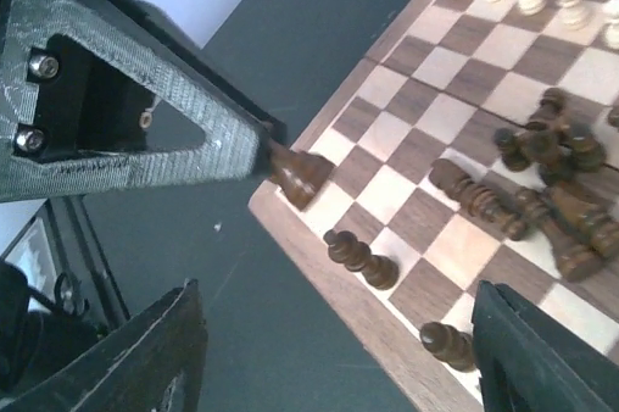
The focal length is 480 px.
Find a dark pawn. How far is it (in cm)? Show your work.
Pixel: (450, 345)
Edges: (441, 361), (457, 329)
Size in the image = sqrt((457 - 441)^2 + (361 - 329)^2) = 36 px
True size ≈ 1.4 cm
Depth = focal length * true size / size in the image = 480 * 1.4 / 36 = 18.7 cm
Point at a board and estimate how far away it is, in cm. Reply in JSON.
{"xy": [458, 70], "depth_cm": 30.5}
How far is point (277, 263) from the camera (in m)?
0.343
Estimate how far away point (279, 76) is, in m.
0.465
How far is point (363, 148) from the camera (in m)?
0.319
